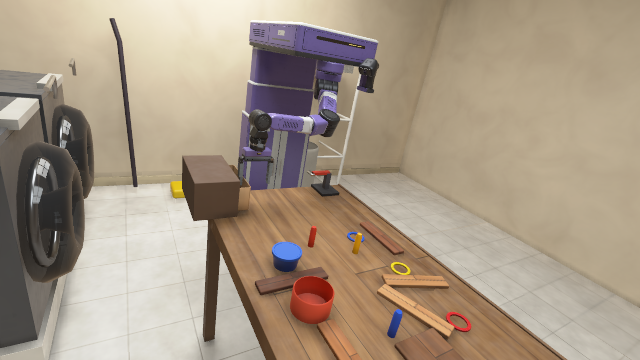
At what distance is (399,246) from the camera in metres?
1.221

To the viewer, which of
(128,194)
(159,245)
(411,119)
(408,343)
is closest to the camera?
(408,343)

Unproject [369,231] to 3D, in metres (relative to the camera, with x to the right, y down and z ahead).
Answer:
(0.199, 0.207, 1.266)

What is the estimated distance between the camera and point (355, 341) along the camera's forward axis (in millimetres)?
773

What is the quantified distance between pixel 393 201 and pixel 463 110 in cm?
139.1

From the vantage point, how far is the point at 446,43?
3940 millimetres

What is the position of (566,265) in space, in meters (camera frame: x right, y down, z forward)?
(2.306, 0.800, 2.952)

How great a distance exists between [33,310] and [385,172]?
3.966 m

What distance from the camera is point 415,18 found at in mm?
3789

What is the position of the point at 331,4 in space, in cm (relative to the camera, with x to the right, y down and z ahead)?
(11.7, -179.0, 321.9)

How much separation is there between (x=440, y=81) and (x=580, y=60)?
58.16 inches

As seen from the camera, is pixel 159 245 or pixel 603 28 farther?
pixel 603 28

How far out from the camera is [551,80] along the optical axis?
2.988 m

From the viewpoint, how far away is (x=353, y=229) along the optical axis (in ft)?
4.202

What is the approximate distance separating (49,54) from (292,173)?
78.56 inches

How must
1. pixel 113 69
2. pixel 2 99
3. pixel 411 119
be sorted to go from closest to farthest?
pixel 2 99 < pixel 113 69 < pixel 411 119

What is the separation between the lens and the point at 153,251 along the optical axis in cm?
215.1

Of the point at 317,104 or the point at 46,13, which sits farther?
the point at 317,104

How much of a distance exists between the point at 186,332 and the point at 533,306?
2.363 m

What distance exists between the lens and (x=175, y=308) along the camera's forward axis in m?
1.748

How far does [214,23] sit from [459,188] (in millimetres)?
3223

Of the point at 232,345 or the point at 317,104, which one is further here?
the point at 317,104

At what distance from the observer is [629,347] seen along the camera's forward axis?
6.863 ft
